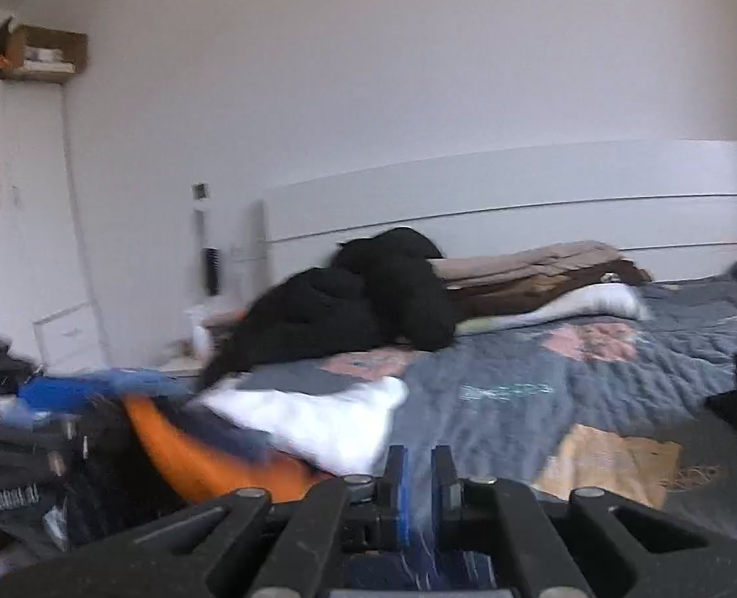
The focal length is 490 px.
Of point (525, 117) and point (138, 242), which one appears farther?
point (138, 242)

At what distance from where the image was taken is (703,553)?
5.3 centimetres

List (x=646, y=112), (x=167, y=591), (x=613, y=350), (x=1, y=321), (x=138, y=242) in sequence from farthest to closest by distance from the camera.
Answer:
(x=138, y=242) > (x=1, y=321) > (x=646, y=112) > (x=613, y=350) > (x=167, y=591)

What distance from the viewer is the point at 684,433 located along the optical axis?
58.9 cm

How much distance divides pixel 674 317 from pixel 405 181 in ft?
2.990

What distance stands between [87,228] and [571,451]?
90.51 inches

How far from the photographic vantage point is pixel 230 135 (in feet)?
5.888

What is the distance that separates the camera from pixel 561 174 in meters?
1.403

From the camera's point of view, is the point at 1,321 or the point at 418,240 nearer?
the point at 418,240

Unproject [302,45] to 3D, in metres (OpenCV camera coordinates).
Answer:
(-0.260, -0.940, 1.638)

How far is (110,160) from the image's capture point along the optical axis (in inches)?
78.37

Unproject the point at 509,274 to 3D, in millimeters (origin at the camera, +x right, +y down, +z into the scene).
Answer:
(354, -66, 1208)

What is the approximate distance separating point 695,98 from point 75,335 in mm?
2720

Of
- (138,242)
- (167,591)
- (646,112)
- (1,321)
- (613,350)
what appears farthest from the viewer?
(138,242)

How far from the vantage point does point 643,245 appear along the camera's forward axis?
1.346 meters

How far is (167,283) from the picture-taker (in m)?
2.025

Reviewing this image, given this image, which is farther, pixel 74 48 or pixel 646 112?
pixel 74 48

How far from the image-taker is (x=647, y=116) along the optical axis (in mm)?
1321

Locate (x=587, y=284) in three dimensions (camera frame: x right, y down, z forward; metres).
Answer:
(0.575, -0.045, 1.211)

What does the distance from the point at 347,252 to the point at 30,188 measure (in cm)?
158.1

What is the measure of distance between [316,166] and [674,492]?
152.4cm

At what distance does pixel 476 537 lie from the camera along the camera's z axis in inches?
3.26

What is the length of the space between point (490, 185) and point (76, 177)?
6.351 ft
